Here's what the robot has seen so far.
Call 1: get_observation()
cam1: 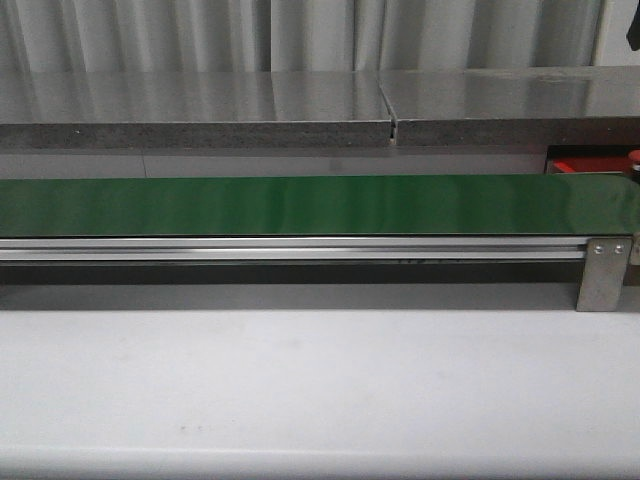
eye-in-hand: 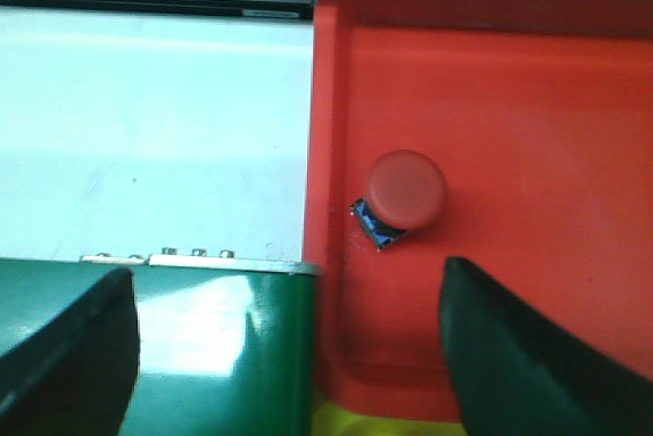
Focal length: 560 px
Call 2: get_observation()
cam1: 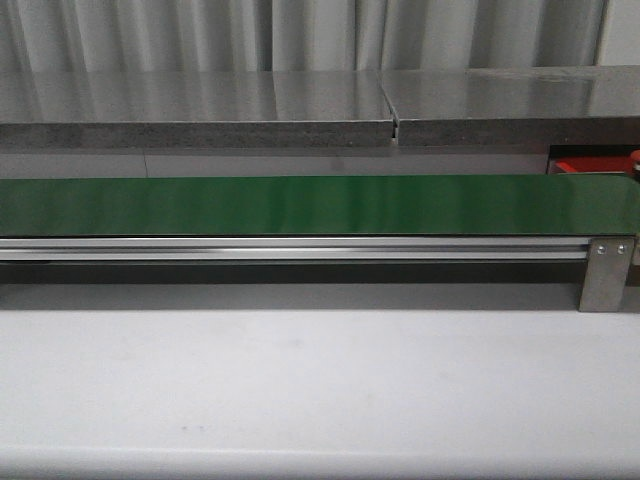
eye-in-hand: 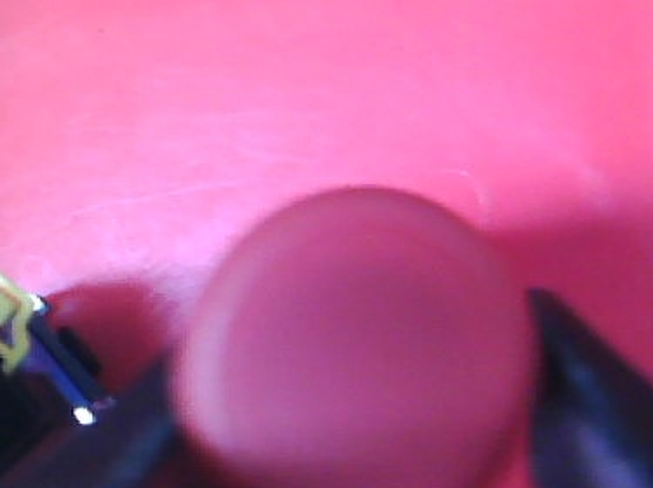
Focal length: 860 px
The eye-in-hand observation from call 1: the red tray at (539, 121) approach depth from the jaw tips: 24.0 centimeters
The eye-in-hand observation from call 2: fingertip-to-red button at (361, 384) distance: 3.6 centimeters
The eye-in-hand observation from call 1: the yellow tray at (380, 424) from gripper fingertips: 19.0 centimeters
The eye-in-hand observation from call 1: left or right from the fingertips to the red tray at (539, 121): right
